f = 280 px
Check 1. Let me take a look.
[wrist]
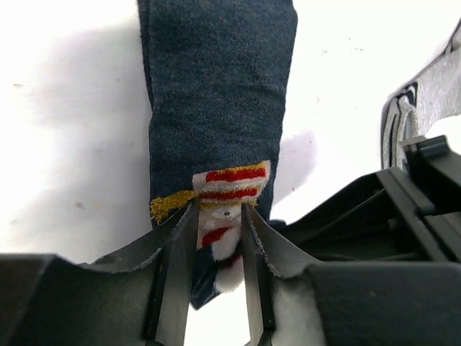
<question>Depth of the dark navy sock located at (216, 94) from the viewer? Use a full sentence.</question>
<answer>The distance between the lens and the dark navy sock located at (216, 94) is 12.9 cm.</answer>
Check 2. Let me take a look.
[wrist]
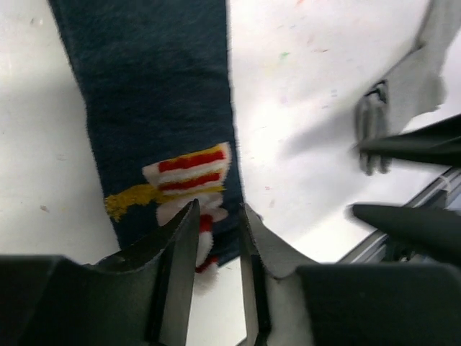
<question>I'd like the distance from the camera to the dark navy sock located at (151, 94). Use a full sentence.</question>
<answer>Measured from the camera, the dark navy sock located at (151, 94) is 12.9 cm away.</answer>
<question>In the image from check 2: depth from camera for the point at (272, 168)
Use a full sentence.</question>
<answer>The distance from the camera to the point at (272, 168) comes out to 21.1 cm.</answer>
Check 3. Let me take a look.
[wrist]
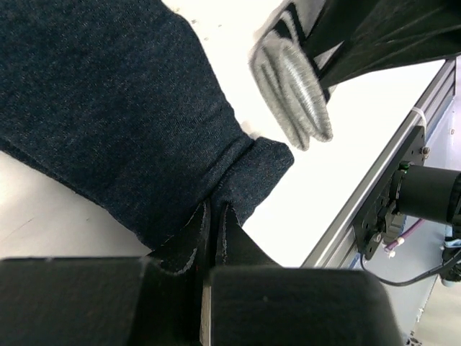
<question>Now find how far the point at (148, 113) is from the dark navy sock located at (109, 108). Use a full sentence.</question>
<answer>The distance of the dark navy sock located at (109, 108) from the point at (148, 113) is about 1.6 cm.</answer>
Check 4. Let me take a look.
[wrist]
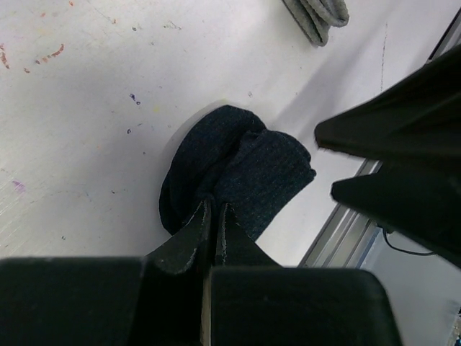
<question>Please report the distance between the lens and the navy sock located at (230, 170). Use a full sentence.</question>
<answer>The depth of the navy sock located at (230, 170) is 15.4 cm.</answer>
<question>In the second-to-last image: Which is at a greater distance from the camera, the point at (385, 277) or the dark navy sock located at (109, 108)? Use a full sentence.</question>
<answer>In terms of distance to the camera, between the point at (385, 277) and the dark navy sock located at (109, 108) the larger belongs to the point at (385, 277).</answer>
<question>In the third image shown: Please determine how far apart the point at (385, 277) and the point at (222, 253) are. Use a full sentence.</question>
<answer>The 3D distance between the point at (385, 277) and the point at (222, 253) comes to 43.2 cm.</answer>
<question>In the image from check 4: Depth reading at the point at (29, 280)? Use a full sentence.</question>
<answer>The estimated depth of the point at (29, 280) from the camera is 3.3 cm.</answer>
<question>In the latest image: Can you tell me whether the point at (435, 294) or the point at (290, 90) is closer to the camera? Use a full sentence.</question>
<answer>Looking at the point at (435, 294) and the point at (290, 90), what sits nearer the lens is the point at (290, 90).</answer>
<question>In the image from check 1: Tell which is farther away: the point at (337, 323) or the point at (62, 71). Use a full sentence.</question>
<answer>Ranking the point at (337, 323) and the point at (62, 71) by depth, the farther comes out as the point at (62, 71).</answer>
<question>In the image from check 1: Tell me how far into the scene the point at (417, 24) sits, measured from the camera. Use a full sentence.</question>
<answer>The estimated depth of the point at (417, 24) from the camera is 24.7 cm.</answer>
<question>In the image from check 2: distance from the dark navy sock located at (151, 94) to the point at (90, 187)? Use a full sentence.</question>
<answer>The direct distance between the dark navy sock located at (151, 94) and the point at (90, 187) works out to 5.4 cm.</answer>
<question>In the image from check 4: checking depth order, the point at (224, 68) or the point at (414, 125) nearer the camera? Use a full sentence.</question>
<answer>Checking the point at (224, 68) against the point at (414, 125), the one with less depth is the point at (414, 125).</answer>
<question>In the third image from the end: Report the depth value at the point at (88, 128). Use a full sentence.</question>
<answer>The distance between the lens and the point at (88, 128) is 12.0 cm.</answer>
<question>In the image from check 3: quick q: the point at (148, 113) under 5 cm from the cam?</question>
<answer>no</answer>
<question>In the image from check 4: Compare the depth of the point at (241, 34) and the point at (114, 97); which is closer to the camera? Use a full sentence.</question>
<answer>In the depth comparison of the point at (241, 34) and the point at (114, 97), the closer one is the point at (114, 97).</answer>
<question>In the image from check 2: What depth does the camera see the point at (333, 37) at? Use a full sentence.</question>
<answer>The z-distance from the camera to the point at (333, 37) is 22.2 cm.</answer>
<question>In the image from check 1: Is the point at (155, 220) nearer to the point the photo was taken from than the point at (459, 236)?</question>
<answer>no</answer>
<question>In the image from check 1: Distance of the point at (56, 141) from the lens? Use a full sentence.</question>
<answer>From the lens, the point at (56, 141) is about 10.8 cm away.</answer>
